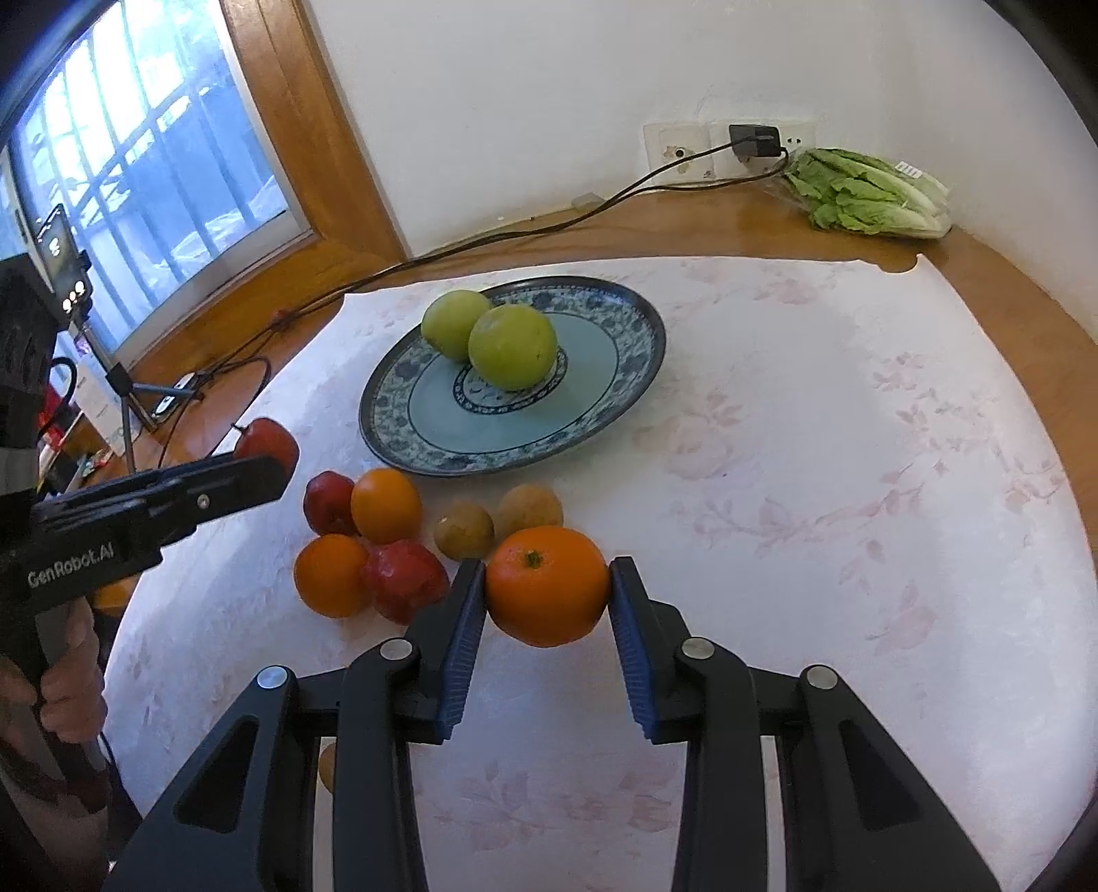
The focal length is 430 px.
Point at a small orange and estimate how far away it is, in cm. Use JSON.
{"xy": [547, 583], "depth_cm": 10.5}
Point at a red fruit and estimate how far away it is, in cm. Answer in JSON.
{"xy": [405, 577], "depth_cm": 14.0}
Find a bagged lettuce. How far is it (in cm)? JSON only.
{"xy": [848, 190], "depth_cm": 28.7}
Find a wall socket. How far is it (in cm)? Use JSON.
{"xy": [665, 141], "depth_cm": 40.6}
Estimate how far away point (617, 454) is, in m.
0.19
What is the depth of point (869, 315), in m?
0.21
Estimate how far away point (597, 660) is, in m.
0.13
